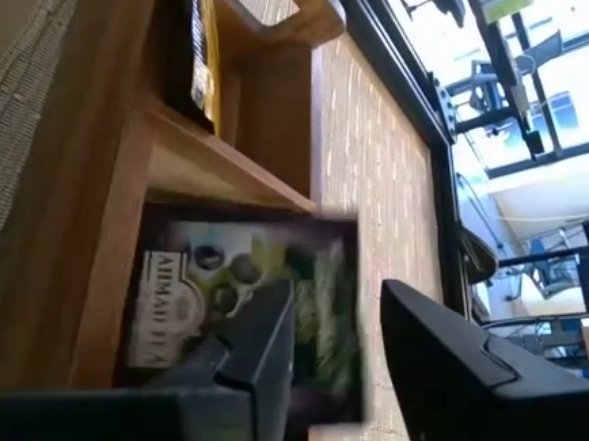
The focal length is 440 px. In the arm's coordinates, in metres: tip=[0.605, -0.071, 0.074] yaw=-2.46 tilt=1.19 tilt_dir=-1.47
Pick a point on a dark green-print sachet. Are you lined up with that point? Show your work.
Dark green-print sachet: at (325, 297)
Going straight down, the gripper lands at: (155, 342)
Error right in the image ≈ 0.018 m
Error up in the image ≈ 0.009 m
Image right, in the arm's axes = (cos(yaw), sin(yaw)) = (cos(-2.46), sin(-2.46)) = (-0.777, -0.630)
Image up, in the arm's axes = (-sin(yaw), cos(yaw)) = (0.630, -0.777)
Move = error right · image right + error up · image up = 0.018 · (-0.777, -0.630) + 0.009 · (0.630, -0.777) = (-0.008, -0.018) m
Goal = tip + move = (0.605, -0.071) + (-0.008, -0.018) = (0.597, -0.089) m
Length of the move = √((-0.008)² + (-0.018)²) = 0.01970 m
Lined up (within 0.02 m)? 0.01970 < 0.02, so yes
